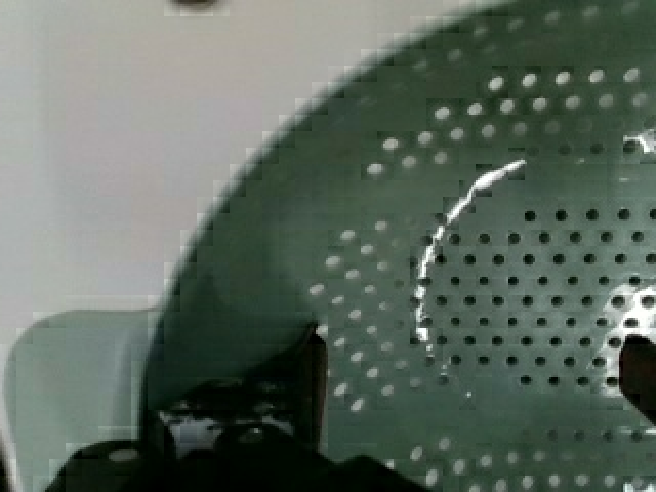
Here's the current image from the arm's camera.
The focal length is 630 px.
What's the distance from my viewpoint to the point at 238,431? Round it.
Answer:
Roughly 11 centimetres.
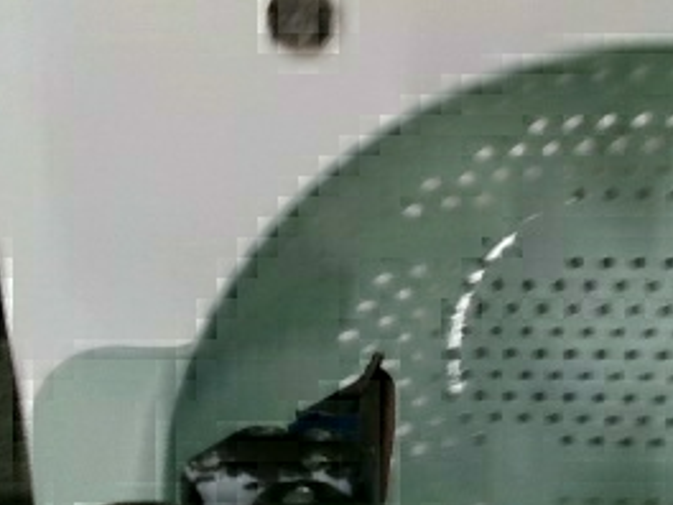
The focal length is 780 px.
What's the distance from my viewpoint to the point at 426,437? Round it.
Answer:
Roughly 21 centimetres.
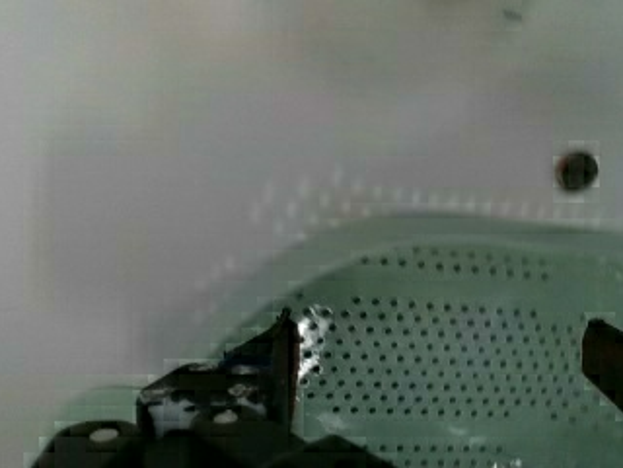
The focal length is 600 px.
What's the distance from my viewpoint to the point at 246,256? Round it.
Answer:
Roughly 23 centimetres.
